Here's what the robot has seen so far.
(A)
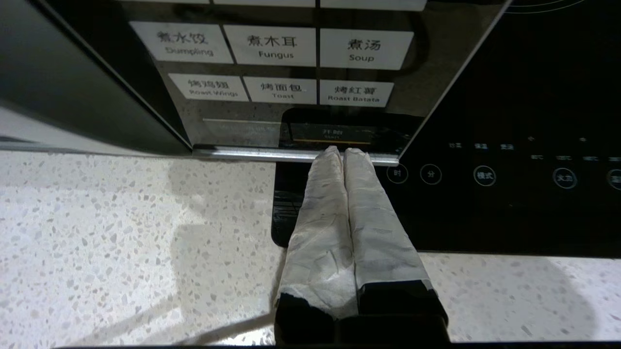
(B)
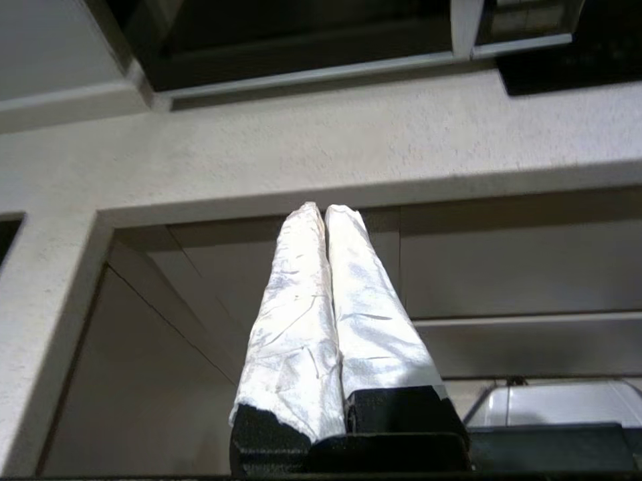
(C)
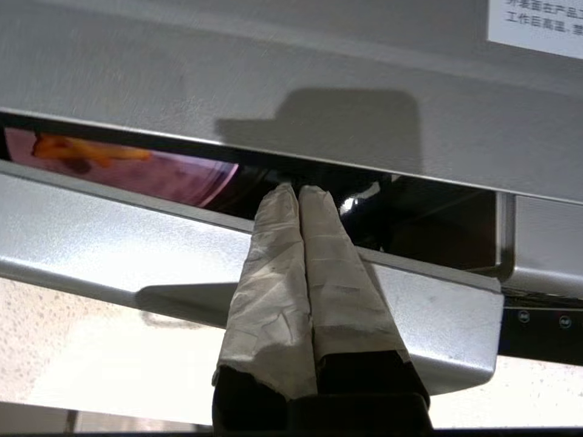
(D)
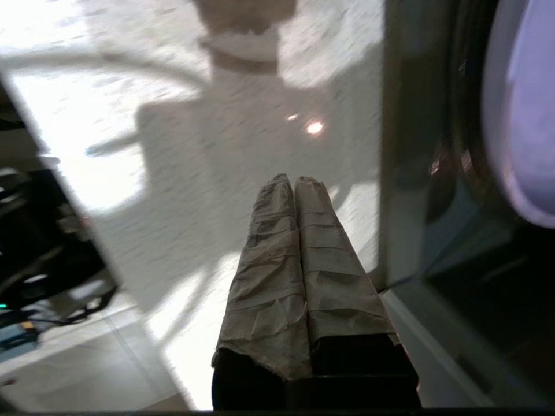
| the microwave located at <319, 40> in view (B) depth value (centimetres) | 47.8 |
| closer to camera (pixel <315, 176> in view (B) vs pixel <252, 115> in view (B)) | pixel <315, 176> in view (B) |
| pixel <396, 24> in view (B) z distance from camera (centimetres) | 46.2 |
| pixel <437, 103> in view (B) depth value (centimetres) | 49.7 |
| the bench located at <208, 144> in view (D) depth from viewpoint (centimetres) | 20.4 |
